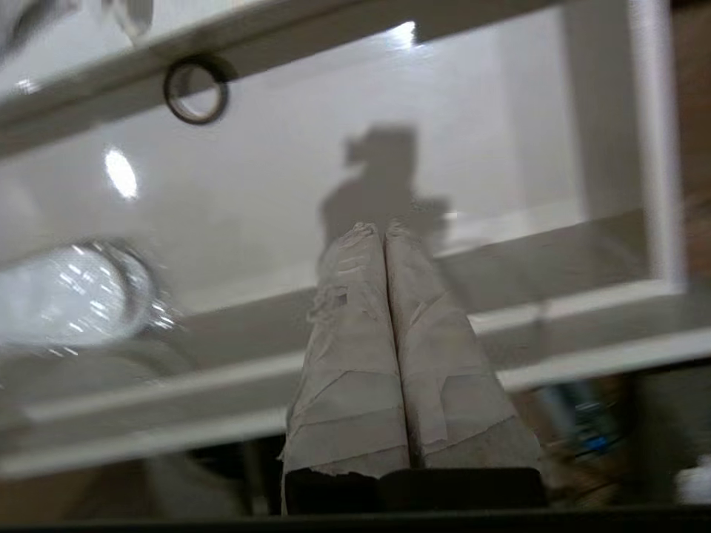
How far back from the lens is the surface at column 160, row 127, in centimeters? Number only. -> 49.4
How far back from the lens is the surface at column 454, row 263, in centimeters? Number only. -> 50.7
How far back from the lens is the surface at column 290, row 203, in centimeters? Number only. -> 51.4
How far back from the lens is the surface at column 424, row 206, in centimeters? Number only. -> 49.9
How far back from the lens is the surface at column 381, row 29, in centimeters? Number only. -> 43.9
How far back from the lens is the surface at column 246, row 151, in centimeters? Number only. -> 49.6
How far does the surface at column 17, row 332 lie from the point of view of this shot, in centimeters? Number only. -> 57.2
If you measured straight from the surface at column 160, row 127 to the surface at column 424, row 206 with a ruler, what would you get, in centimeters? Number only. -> 28.6
